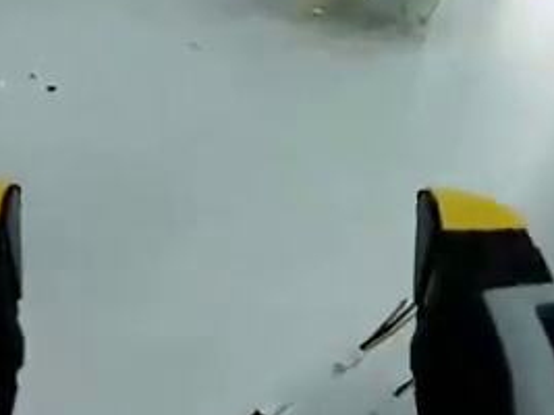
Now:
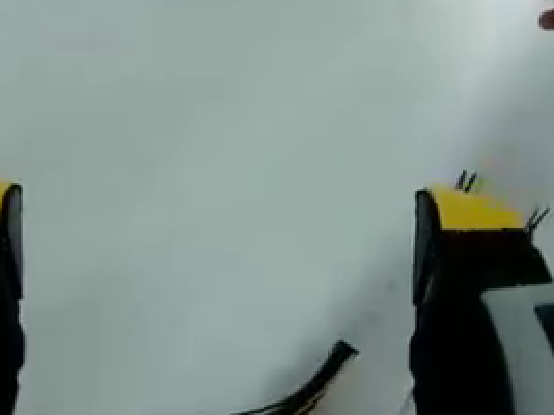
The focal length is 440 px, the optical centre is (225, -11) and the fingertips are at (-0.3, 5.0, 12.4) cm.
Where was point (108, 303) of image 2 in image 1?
[104, 341]
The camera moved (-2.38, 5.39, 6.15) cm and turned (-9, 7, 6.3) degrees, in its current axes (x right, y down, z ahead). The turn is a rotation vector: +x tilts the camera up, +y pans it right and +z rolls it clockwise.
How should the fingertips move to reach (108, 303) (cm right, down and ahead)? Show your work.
Same point in image 1: (104, 341)
Lens distortion: too large to triangulate
Depth by eye: about 14.8 cm
Right of the camera: about -5.0 cm
Down from the camera: about 13.5 cm
From the fingertips = (right, down, depth) - fingertips = (-5.0, 13.5, 14.8) - (-0.3, 5.0, 12.4) = (-4.7, 8.5, 2.4) cm
If I closed now, would that point be between the fingertips? no
